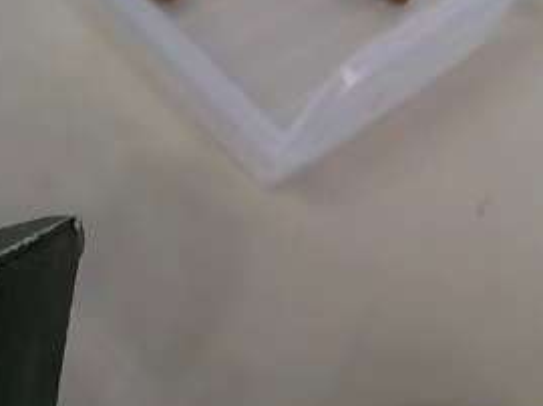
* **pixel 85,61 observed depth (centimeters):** 22.6
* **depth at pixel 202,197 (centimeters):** 21.0
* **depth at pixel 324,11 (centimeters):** 25.6
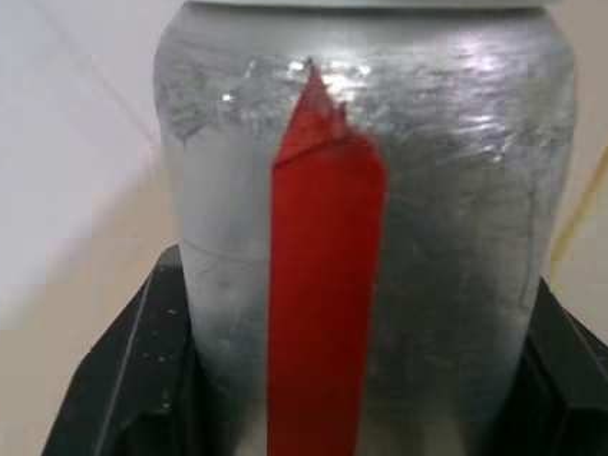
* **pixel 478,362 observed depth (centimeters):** 6.1
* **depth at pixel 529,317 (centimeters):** 6.5
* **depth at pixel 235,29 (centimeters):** 5.6
